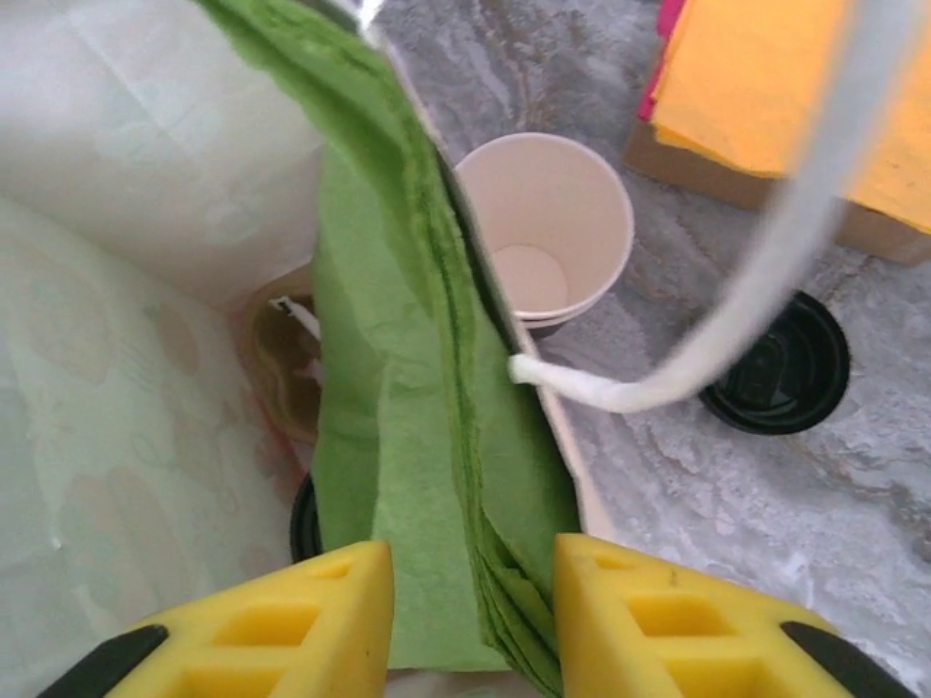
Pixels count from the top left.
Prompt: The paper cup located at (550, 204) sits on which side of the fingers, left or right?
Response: Right, judging by the image.

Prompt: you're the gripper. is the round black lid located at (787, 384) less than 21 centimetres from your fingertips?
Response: no

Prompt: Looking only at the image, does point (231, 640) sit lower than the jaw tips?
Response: Yes.

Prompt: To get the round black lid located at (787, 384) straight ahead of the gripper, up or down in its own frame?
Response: It's down.

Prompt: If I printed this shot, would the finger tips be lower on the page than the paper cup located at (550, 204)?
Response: Yes.

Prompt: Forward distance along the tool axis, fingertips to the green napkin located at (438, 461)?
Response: Approximately 0.06 metres.

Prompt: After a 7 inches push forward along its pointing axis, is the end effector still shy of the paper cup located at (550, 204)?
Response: yes

